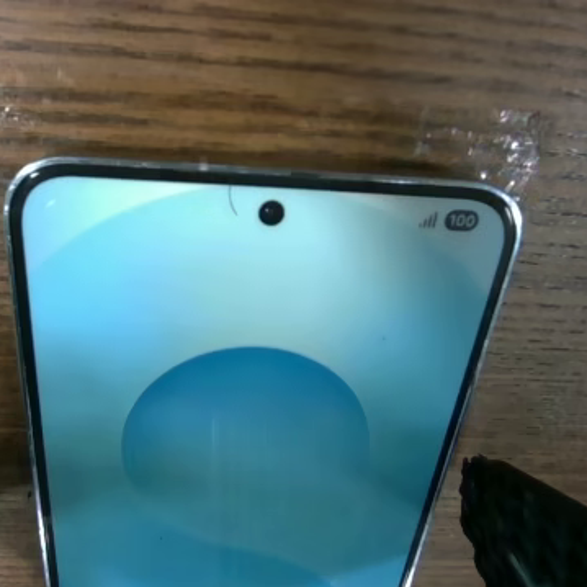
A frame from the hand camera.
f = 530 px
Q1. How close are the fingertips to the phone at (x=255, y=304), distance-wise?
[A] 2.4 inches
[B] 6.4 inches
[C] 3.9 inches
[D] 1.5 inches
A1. D

